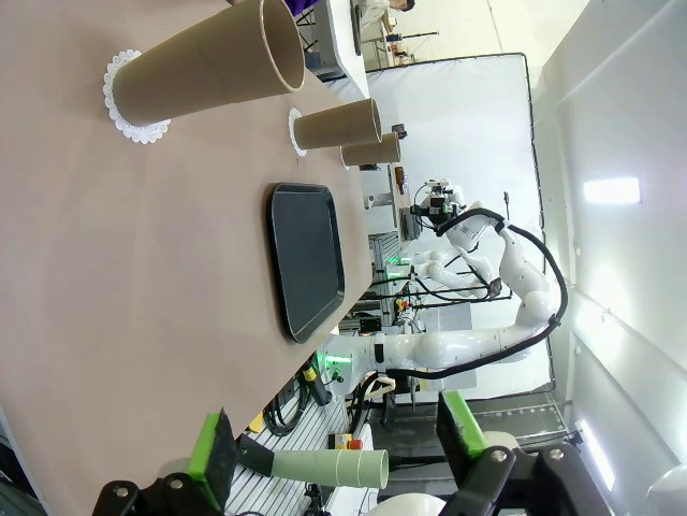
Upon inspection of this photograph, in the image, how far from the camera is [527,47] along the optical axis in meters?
3.50

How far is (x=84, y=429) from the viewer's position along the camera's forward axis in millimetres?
231

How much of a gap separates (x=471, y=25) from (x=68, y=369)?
4.73 metres

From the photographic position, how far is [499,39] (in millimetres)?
3576

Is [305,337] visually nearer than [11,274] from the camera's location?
No

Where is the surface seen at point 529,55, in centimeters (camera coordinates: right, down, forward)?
(213.9, -233.5, 350.5)

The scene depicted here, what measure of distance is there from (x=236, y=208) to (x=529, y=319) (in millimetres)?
921

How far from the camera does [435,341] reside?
1.04 meters

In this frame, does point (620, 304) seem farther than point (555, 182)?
No

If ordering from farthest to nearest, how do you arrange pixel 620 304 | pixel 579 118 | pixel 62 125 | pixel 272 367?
pixel 579 118
pixel 620 304
pixel 272 367
pixel 62 125

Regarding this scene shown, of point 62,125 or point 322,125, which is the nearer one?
point 62,125

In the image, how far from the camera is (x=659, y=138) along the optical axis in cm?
177.9

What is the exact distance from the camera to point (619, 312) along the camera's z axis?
2.63 meters

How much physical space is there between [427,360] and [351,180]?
1.957ft

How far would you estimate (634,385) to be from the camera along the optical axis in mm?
2308

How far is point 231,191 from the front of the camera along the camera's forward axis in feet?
1.58

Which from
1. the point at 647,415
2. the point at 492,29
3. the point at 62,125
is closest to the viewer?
the point at 62,125

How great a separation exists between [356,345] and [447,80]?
3205 mm

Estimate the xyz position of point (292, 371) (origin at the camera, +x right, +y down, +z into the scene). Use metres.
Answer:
(-0.075, 0.178, 0.644)

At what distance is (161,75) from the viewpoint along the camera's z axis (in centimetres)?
26.2

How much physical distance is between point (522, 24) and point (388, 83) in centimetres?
184.2

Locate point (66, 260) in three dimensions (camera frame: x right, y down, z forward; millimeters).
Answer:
(-197, -4, 236)

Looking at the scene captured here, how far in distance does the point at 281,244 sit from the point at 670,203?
2505mm
